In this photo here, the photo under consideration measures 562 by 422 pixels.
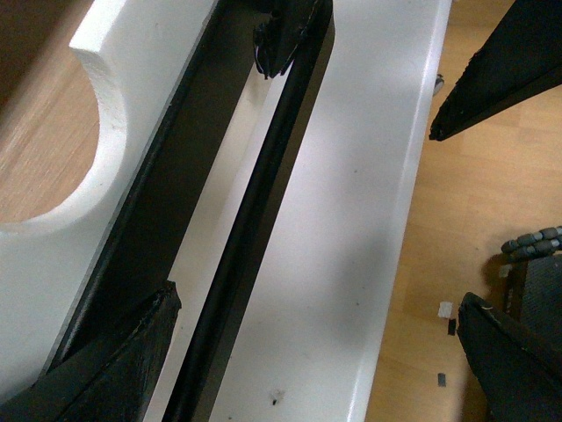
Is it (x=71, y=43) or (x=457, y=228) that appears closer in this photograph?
(x=71, y=43)

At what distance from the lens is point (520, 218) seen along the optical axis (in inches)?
35.49

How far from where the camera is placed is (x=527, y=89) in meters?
0.105

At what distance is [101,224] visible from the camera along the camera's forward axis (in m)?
0.083

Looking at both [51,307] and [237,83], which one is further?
[237,83]

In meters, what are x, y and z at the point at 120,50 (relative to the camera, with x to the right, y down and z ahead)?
(-0.035, -0.036, 0.075)

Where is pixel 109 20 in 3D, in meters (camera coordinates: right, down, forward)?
(-0.036, -0.040, 0.072)

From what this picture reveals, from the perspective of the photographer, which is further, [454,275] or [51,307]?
[454,275]

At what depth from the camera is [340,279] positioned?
9.62 inches

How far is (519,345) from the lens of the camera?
7.7cm

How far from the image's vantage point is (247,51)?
11.6 centimetres

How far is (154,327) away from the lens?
86mm

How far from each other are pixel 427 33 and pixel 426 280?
2.432 ft

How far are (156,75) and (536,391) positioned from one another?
111 mm

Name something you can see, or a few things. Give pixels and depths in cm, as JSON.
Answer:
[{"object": "handle", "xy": [251, 229], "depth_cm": 10.3}, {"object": "semicircular notch", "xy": [61, 149], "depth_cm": 19.2}]

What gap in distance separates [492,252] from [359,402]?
0.835 meters

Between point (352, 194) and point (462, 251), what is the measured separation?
781 millimetres

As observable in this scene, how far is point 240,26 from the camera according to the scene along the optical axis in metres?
0.109
